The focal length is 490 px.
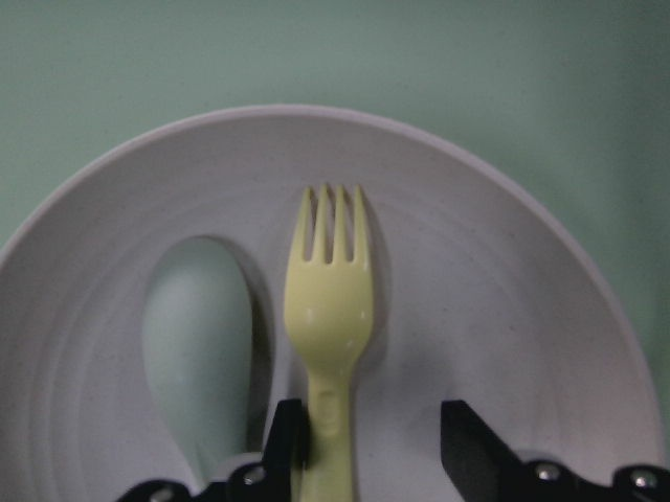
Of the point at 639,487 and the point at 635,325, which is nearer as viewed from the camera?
the point at 639,487

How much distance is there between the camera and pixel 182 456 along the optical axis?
160mm

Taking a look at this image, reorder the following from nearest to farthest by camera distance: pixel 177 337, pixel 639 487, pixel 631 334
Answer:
pixel 639 487 < pixel 631 334 < pixel 177 337

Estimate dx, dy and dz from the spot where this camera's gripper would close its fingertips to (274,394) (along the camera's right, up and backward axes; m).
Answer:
(-0.032, 0.012, 0.004)

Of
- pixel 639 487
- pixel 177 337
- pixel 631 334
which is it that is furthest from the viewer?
pixel 177 337

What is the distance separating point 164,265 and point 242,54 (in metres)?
0.07

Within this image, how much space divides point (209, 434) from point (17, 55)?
0.467 feet

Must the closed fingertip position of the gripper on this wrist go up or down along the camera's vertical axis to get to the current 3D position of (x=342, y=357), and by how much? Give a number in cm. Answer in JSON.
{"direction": "up", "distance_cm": 2.8}

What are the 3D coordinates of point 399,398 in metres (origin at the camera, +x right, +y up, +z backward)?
(0.020, -0.046, -0.151)

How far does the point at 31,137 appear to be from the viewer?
165 millimetres

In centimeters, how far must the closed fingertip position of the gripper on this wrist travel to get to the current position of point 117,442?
8.5

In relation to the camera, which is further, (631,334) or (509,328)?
(509,328)

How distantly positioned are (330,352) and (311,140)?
2.37 inches

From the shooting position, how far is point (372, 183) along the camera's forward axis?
14.2cm

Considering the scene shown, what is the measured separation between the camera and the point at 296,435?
0.451ft

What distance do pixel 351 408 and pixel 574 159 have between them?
103 mm

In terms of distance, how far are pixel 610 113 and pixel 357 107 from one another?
77 mm

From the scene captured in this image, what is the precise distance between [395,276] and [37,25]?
14.7cm

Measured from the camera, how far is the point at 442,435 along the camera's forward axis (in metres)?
0.15

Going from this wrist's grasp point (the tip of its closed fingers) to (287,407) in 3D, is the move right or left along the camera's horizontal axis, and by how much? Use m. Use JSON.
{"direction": "left", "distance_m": 0.027}

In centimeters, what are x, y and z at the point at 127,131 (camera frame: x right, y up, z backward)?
(-7.0, 4.1, -16.2)

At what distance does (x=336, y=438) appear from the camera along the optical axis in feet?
0.48

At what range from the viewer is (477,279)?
0.14 meters

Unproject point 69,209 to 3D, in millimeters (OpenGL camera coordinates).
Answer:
(-75, 12, -136)

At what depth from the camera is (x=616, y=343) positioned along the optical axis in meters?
0.12

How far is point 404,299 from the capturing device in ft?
0.49

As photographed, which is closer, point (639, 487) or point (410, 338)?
point (639, 487)
